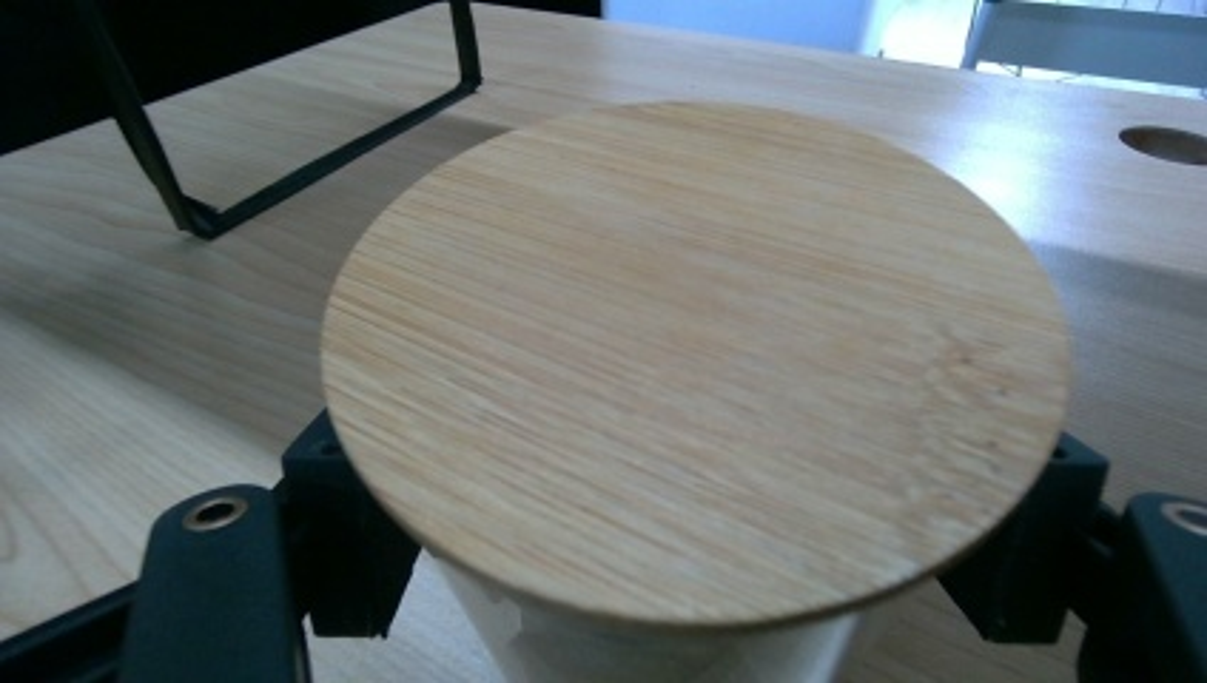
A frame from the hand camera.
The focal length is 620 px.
- need width of the round wooden lid
Tell me briefly.
- Just about 8.4 cm.
- Compute the depth of the round wooden lid in camera coordinates. Tell me briefly.
- About 7.1 cm from the camera.
